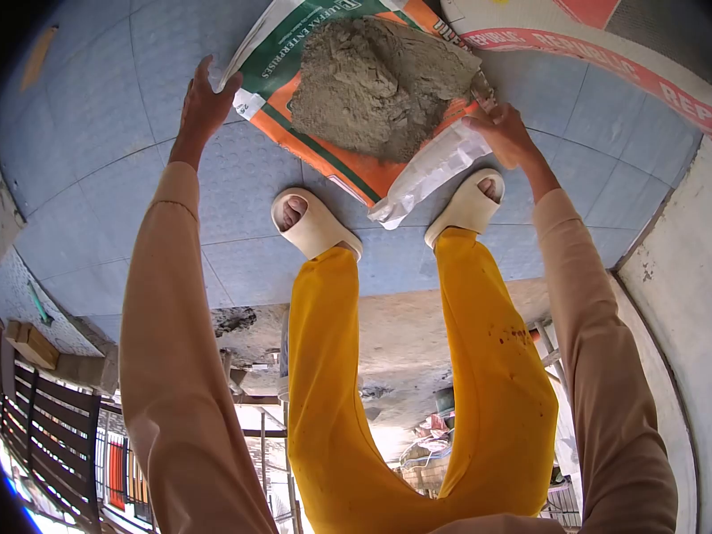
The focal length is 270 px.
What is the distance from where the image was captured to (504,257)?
81.9 centimetres

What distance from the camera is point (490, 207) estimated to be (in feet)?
1.804

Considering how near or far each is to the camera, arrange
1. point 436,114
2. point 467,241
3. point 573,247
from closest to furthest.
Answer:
point 573,247 < point 436,114 < point 467,241

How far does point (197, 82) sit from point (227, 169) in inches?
9.55

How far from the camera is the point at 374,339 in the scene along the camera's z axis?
1360 millimetres

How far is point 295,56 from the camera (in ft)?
1.043

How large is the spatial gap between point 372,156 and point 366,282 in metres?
0.437

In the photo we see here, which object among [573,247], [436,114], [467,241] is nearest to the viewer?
[573,247]

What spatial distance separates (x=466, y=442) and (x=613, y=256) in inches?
51.33

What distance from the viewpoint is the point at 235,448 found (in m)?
0.168

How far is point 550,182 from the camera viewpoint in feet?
0.972

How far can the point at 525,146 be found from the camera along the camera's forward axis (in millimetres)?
307

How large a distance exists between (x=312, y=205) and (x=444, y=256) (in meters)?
0.302

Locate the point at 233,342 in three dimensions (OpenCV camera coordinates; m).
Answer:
(-0.597, 0.354, 1.193)

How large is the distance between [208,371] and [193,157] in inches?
8.52

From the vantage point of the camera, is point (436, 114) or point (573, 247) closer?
point (573, 247)

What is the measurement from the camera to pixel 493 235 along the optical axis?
2.366 feet

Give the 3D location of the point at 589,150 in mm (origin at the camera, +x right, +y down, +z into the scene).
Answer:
(616, -329, 481)

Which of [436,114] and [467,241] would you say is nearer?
[436,114]

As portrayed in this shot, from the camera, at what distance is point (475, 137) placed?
0.431m

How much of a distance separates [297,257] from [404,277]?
326 millimetres

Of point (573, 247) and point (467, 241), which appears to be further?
point (467, 241)

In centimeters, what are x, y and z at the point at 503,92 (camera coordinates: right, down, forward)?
(27.1, -34.1, 38.7)
